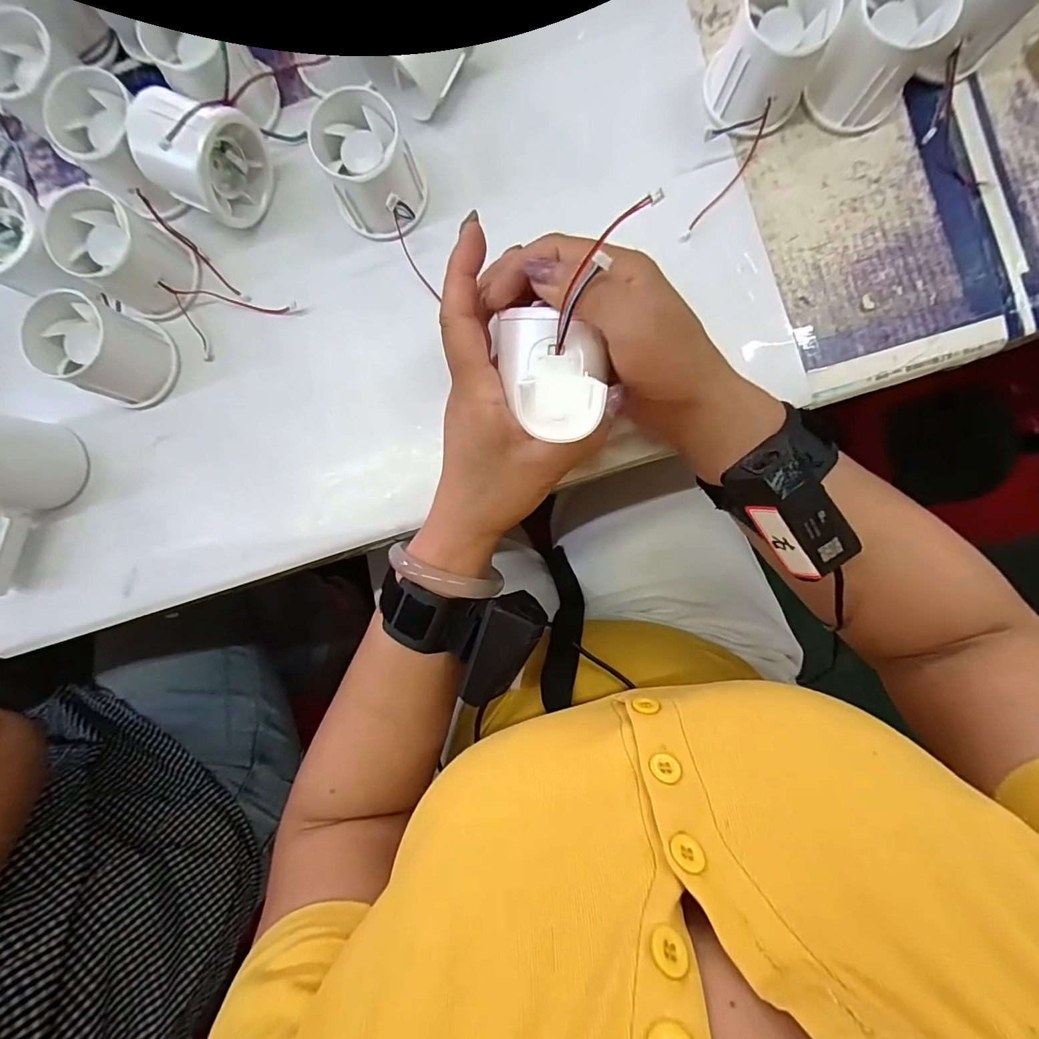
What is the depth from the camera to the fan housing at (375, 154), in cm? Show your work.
Edge pixels: (334, 90), (405, 233)
True span parallel to the image plane ≈ 9.6 cm
Apparent span = √((405 − 334)² + (233 − 90)²) = 160 px
Focal length ≈ 460 px
Distance from the camera = focal length × true span / apparent span = 460 × 9.6 / 160 = 27.6 cm
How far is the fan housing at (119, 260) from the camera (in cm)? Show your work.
Edge pixels: (46, 206), (191, 287)
True span parallel to the image plane ≈ 10.1 cm
Apparent span = √((191 − 46)² + (287 − 206)²) = 166 px
Distance from the camera = focal length × true span / apparent span = 460 × 10.1 / 166 = 28.0 cm
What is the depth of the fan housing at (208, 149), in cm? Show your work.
Edge pixels: (126, 111), (274, 190)
True span parallel to the image plane ≈ 9.9 cm
Apparent span = √((274 − 126)² + (190 − 111)²) = 168 px
Distance from the camera = focal length × true span / apparent span = 460 × 9.9 / 168 = 27.1 cm
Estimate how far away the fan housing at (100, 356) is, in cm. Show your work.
Edge pixels: (23, 317), (176, 384)
True span parallel to the image plane ≈ 10.3 cm
Apparent span = √((176 − 23)² + (384 − 317)²) = 167 px
Distance from the camera = focal length × true span / apparent span = 460 × 10.3 / 167 = 28.4 cm
